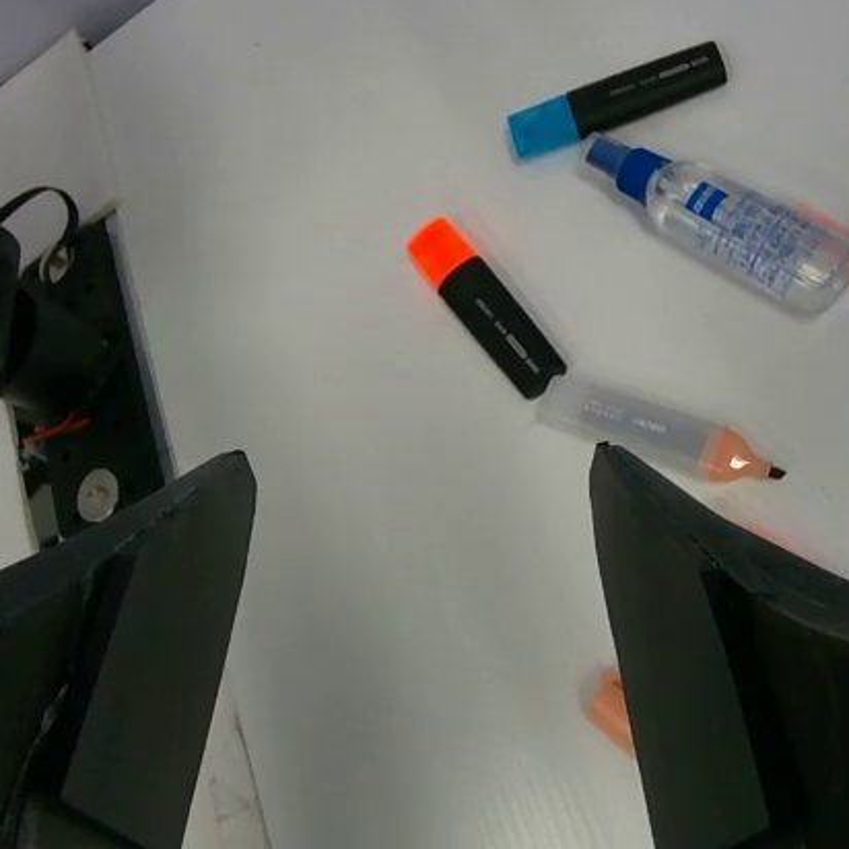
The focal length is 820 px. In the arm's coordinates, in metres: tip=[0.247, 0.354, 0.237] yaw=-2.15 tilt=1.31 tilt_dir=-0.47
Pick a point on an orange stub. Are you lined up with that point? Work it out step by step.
Orange stub: at (437, 246)
Going straight down, the gripper lands at: (635, 598)
Gap right in the picture ≈ -0.076 m
Gap up in the picture ≈ 0.171 m
Picture right, in the arm's axes = (cos(yaw), sin(yaw)) = (cos(-2.15), sin(-2.15)) = (-0.547, -0.837)
Picture up, in the arm's axes = (-sin(yaw), cos(yaw)) = (0.837, -0.547)
Move = gap right × picture right + gap up × picture up = -0.076 × (-0.547, -0.837) + 0.171 × (0.837, -0.547) = (0.185, -0.030) m
New position = tip + move = (0.247, 0.354) + (0.185, -0.030) = (0.432, 0.324) m
Length of the move = √(0.185² + (-0.030)²) = 0.187 m
Lined up (within 0.02 m)? 0.187 ≥ 0.02, so no
